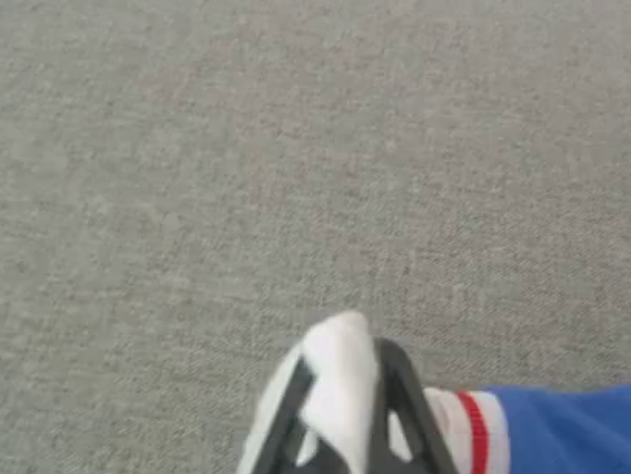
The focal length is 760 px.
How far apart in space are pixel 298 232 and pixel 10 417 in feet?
0.264

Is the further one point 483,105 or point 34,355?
point 483,105

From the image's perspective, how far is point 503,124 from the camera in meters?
0.240

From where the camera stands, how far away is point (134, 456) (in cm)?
16.4

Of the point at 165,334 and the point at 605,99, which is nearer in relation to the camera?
the point at 165,334

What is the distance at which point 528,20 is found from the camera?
28.8 cm

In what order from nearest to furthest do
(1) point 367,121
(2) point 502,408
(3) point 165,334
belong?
(2) point 502,408 → (3) point 165,334 → (1) point 367,121

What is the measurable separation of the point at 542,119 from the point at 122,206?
0.435 ft

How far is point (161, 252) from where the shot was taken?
0.197 m

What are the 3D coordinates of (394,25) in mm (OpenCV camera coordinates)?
(28, -75, 274)

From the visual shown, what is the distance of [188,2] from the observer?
10.71 inches

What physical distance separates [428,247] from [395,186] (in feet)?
0.075

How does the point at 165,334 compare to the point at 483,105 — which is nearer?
the point at 165,334

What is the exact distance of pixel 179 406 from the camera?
17.1cm

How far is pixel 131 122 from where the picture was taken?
0.226 metres

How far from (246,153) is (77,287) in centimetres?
6.1

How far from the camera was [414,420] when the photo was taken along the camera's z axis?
87mm

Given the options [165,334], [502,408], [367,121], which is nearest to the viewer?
[502,408]

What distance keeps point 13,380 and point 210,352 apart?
4.3 cm

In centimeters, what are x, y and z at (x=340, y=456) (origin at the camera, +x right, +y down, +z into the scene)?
(0.3, 2.3, 8.0)

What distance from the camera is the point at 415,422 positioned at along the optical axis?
87mm

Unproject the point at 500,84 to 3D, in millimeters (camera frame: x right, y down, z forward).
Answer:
(62, -51, 255)

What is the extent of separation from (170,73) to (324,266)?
0.087 metres
